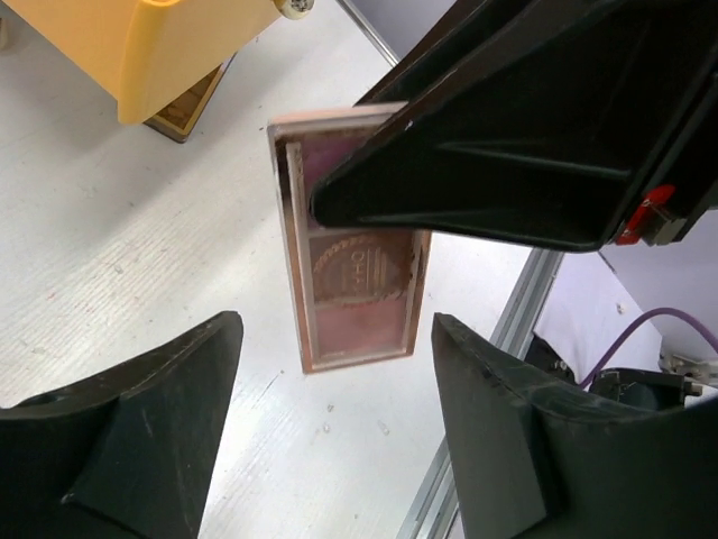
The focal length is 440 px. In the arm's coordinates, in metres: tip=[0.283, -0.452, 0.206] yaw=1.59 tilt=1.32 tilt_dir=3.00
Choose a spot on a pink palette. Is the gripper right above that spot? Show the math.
Pink palette: pixel (357, 280)
Spot straight below the gripper: (327, 326)
Offset right in the image ≈ 0.001 m
Offset up in the image ≈ 0.012 m
Image right, in the arm's axes = (cos(yaw), sin(yaw)) = (cos(1.59), sin(1.59)) = (-0.019, 1.000)
Image up, in the arm's axes = (-sin(yaw), cos(yaw)) = (-1.000, -0.019)
Move = offset right * image right + offset up * image up = 0.001 * (-0.019, 1.000) + 0.012 * (-1.000, -0.019) = (-0.012, 0.001) m
Goal = tip + move = (0.283, -0.452) + (-0.012, 0.001) = (0.271, -0.451) m
Distance to move = sqrt((-0.012)^2 + 0.001^2) = 0.012 m
Lined up (within 0.02 m)? 0.012 < 0.02, so yes
